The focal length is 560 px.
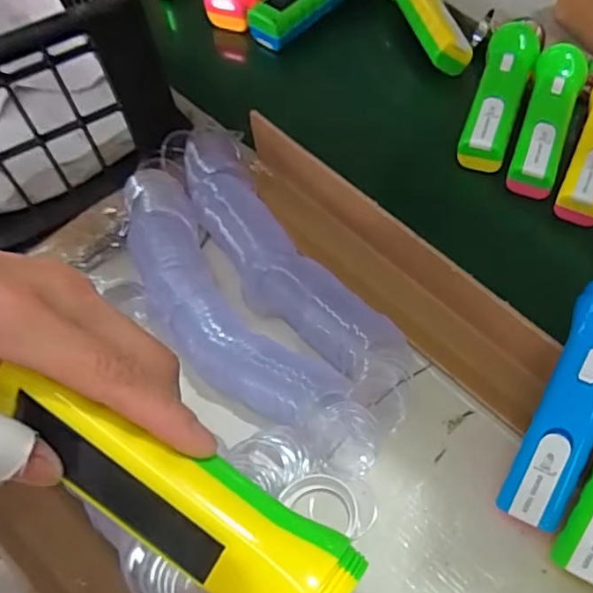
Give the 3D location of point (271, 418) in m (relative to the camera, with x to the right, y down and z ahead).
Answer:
(-0.016, 0.088, 0.396)

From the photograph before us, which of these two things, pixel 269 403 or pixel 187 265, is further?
pixel 187 265

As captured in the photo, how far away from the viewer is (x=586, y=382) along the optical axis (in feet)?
1.040

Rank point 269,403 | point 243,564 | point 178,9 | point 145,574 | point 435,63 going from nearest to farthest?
point 243,564 < point 145,574 < point 269,403 < point 435,63 < point 178,9

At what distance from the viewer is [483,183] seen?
0.553 meters

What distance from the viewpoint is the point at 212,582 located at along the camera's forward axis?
7.91 inches

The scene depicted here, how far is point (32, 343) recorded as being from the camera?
0.209 metres

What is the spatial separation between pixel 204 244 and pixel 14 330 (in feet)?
0.993

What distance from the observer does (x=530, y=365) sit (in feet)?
1.246

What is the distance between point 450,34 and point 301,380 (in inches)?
16.09

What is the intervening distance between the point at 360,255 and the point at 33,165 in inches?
9.95

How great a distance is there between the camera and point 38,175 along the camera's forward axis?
522 millimetres

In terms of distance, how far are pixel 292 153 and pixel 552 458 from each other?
1.059 feet

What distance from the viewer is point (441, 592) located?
0.315 meters

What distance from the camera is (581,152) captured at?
508mm

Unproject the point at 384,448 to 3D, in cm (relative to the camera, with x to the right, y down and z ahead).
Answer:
(6.1, 10.6, 37.5)

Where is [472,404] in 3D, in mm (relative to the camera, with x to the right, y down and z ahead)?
(129, 79, 390)

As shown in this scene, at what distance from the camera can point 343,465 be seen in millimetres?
375

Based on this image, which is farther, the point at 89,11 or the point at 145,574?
the point at 89,11

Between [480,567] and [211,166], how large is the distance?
1.203ft

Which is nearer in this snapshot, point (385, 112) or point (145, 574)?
point (145, 574)

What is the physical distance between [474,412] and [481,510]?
0.073m

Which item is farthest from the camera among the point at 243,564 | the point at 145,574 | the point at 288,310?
the point at 288,310
